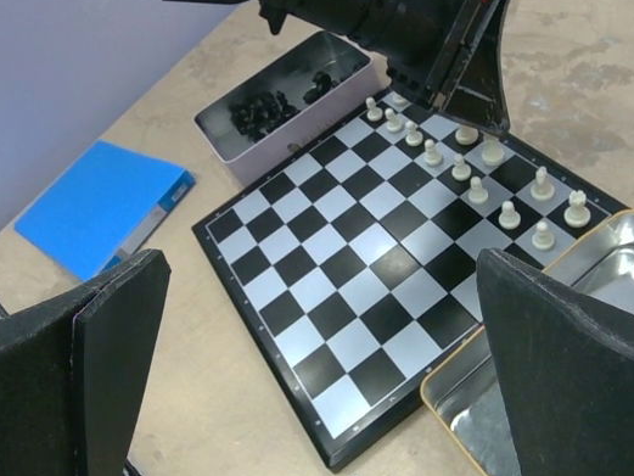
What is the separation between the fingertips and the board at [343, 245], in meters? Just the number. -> 0.305
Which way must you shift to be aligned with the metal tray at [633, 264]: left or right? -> right
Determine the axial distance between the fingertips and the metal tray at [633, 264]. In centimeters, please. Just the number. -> 11.6
